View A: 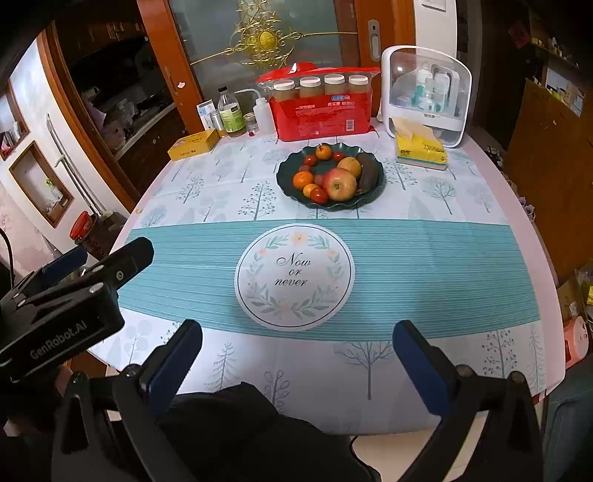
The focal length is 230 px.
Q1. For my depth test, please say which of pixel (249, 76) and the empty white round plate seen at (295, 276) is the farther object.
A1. Pixel (249, 76) is the farther one.

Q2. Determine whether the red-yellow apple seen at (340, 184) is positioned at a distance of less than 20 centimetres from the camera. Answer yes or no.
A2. no

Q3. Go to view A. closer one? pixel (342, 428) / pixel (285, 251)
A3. Should be pixel (342, 428).

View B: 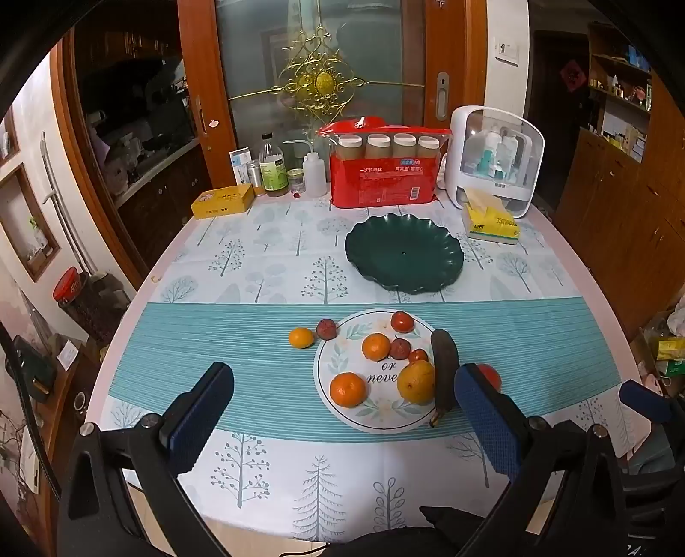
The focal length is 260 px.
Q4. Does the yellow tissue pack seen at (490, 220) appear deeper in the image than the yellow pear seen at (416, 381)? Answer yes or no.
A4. yes

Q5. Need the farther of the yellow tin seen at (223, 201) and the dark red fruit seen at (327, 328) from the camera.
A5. The yellow tin is further.

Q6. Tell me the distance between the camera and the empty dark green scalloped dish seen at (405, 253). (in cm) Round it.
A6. The depth is 53 centimetres.

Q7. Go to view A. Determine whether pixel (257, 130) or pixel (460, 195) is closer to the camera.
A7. Pixel (460, 195) is closest.

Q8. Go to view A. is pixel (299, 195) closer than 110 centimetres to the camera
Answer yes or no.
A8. yes

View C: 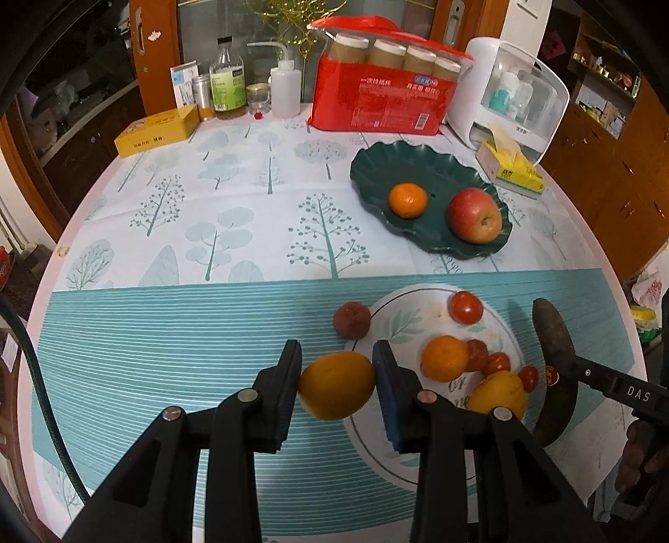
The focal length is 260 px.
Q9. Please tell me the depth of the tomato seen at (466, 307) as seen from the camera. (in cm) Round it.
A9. It's roughly 22 centimetres from the lens.

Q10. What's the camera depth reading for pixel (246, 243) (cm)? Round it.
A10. That's 27 centimetres.

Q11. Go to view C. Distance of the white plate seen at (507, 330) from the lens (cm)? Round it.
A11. 24 centimetres.

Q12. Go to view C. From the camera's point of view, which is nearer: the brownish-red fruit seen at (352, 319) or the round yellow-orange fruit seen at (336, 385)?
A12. The round yellow-orange fruit is in front.

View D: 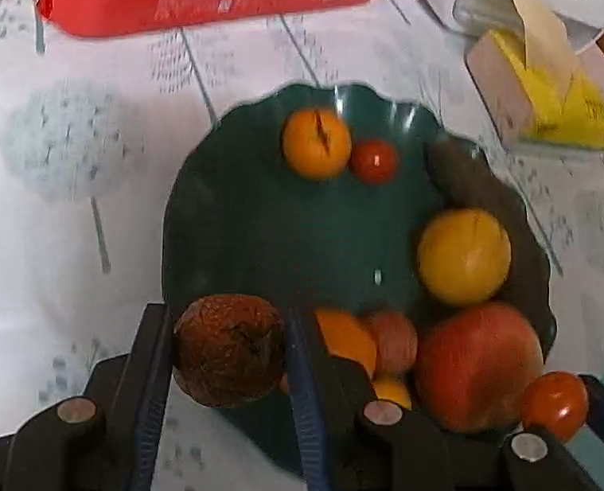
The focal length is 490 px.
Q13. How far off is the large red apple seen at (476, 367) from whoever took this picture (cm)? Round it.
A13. 21 centimetres or so.

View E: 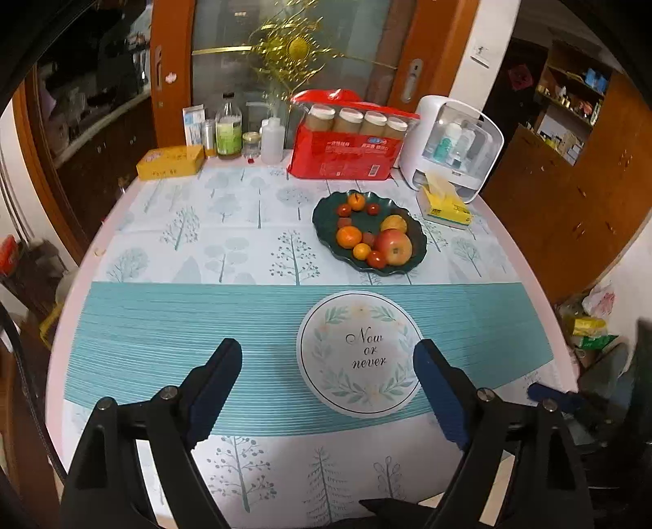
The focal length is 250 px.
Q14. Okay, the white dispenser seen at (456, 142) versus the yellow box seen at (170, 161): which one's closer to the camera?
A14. That's the yellow box.

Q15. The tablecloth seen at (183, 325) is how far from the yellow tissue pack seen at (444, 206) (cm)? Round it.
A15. The distance is about 62 centimetres.

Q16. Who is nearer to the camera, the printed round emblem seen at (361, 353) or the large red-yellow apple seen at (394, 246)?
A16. The printed round emblem is closer to the camera.

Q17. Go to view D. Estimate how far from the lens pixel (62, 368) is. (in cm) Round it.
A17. I'd say 20 centimetres.

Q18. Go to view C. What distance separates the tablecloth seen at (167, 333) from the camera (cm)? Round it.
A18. Approximately 20 centimetres.

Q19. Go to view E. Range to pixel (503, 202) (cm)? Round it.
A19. Maybe 182 centimetres.

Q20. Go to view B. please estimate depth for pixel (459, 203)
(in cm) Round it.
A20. 65 centimetres or so.

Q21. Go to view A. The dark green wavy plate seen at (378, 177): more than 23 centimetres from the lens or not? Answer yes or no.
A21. yes

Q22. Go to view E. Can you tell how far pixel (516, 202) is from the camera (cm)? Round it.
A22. Pixel (516, 202) sits about 167 centimetres away.

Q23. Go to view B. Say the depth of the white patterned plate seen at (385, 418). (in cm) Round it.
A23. 32 centimetres or so.

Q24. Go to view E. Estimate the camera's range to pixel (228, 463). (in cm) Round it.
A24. Maybe 23 centimetres.

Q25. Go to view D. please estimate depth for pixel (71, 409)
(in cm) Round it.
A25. Roughly 8 centimetres.

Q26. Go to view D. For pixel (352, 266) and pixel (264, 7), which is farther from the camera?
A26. Pixel (264, 7) is deeper.

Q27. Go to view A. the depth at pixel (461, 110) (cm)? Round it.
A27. About 41 centimetres.

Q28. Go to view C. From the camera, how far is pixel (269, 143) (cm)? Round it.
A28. 39 centimetres or so.

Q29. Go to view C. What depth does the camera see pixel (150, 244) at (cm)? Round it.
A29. 25 centimetres from the camera.

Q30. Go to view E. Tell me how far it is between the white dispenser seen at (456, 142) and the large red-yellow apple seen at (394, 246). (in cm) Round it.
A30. Somewhere around 48 centimetres.

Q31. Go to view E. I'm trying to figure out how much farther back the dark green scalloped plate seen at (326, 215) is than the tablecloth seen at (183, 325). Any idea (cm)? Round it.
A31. Approximately 18 centimetres.

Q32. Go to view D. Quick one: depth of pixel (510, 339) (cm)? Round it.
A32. I'd estimate 22 centimetres.

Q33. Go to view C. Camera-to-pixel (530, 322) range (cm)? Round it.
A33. The camera is 24 centimetres from pixel (530, 322).

